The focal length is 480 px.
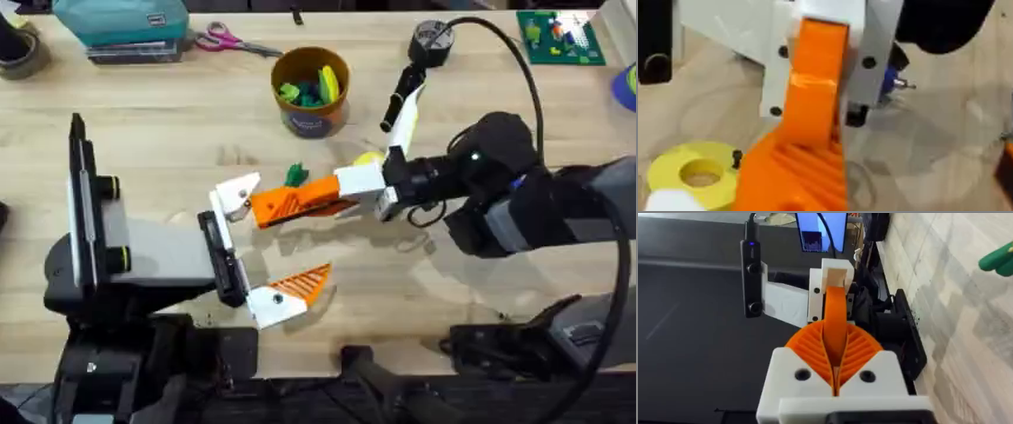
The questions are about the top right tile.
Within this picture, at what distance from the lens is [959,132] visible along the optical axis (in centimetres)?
51.4

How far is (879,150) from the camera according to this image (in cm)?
47.1

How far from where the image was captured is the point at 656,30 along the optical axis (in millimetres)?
345

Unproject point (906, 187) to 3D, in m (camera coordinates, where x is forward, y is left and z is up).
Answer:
(0.430, -0.070, -0.072)

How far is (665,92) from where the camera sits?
1.722 ft

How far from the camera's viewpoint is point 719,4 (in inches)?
12.05

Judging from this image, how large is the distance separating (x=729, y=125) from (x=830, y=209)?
0.339m

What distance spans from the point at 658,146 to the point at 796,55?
29.7 cm

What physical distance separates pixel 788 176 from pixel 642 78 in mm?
240

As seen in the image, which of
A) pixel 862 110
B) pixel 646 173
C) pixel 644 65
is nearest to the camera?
pixel 862 110

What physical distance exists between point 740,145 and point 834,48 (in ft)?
0.931

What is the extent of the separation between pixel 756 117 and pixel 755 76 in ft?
0.286

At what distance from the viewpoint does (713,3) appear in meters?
0.309

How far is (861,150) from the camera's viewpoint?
0.468m

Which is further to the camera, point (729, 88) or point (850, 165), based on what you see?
point (729, 88)

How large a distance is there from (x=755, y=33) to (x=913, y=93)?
0.310 metres

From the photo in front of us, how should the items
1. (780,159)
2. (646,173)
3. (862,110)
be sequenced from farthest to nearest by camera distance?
(646,173)
(862,110)
(780,159)

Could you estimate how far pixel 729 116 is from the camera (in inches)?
19.56

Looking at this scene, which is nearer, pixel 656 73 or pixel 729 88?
pixel 656 73

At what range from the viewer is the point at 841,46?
195 millimetres

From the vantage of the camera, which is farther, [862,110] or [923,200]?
[923,200]

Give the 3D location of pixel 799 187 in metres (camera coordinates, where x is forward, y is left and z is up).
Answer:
(0.162, 0.009, -0.028)

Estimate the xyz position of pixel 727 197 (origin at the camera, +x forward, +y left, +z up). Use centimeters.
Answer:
(37.4, 7.8, -7.3)
